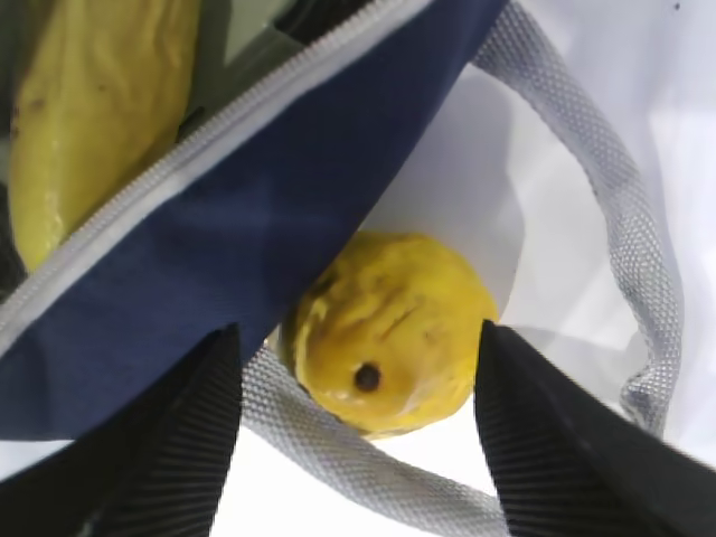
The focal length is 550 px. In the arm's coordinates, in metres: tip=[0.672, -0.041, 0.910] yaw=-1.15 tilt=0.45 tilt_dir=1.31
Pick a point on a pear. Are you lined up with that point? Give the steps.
Pear: at (393, 324)
Spot straight below the gripper: (377, 340)
Offset right in the picture ≈ 0.002 m
Offset up in the picture ≈ 0.002 m
Picture right, in the arm's axes = (cos(yaw), sin(yaw)) = (cos(-1.15), sin(-1.15)) = (0.408, -0.913)
Picture up, in the arm's axes = (-sin(yaw), cos(yaw)) = (0.913, 0.408)
Move = offset right × picture right + offset up × picture up = 0.002 × (0.408, -0.913) + 0.002 × (0.913, 0.408) = (0.003, -0.001) m
Target = tip + move = (0.672, -0.041) + (0.003, -0.001) = (0.675, -0.042) m
Distance to move = √(0.003² + (-0.001)²) = 0.003 m
Lined up (within 0.02 m)? 0.003 < 0.02, so yes
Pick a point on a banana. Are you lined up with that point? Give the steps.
Banana: at (90, 123)
Spot straight below the gripper: (377, 340)
Offset right in the picture ≈ -0.065 m
Offset up in the picture ≈ 0.052 m
Picture right, in the arm's axes = (cos(yaw), sin(yaw)) = (cos(-1.15), sin(-1.15)) = (0.408, -0.913)
Picture up, in the arm's axes = (-sin(yaw), cos(yaw)) = (0.913, 0.408)
Move = offset right × picture right + offset up × picture up = -0.065 × (0.408, -0.913) + 0.052 × (0.913, 0.408) = (0.021, 0.081) m
Target = tip + move = (0.672, -0.041) + (0.021, 0.081) = (0.693, 0.040) m
Distance to move = √(0.021² + 0.081²) = 0.084 m
Lined up (within 0.02 m)? 0.084 ≥ 0.02, so no
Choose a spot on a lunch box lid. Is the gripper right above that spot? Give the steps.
Lunch box lid: at (241, 40)
Spot straight below the gripper: (377, 340)
Offset right in the picture ≈ -0.048 m
Offset up in the picture ≈ 0.079 m
Picture right, in the arm's axes = (cos(yaw), sin(yaw)) = (cos(-1.15), sin(-1.15)) = (0.408, -0.913)
Picture up, in the arm's axes = (-sin(yaw), cos(yaw)) = (0.913, 0.408)
Move = offset right × picture right + offset up × picture up = -0.048 × (0.408, -0.913) + 0.079 × (0.913, 0.408) = (0.053, 0.076) m
Target = tip + move = (0.672, -0.041) + (0.053, 0.076) = (0.725, 0.035) m
Distance to move = √(0.053² + 0.076²) = 0.093 m
Lined up (within 0.02 m)? 0.093 ≥ 0.02, so no
